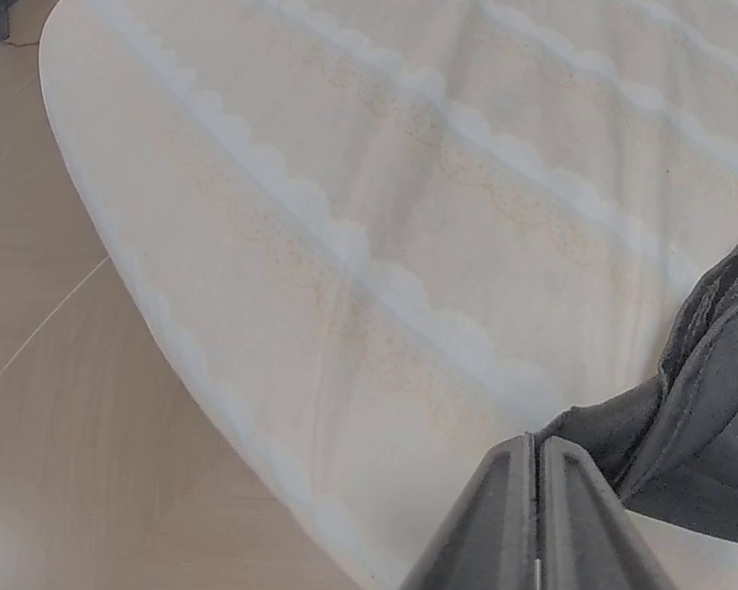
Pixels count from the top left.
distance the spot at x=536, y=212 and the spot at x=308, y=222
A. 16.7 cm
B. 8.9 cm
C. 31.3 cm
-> B
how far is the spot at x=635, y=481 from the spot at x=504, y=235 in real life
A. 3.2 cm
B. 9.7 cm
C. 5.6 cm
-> B
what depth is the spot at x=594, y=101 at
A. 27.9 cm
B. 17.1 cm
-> B
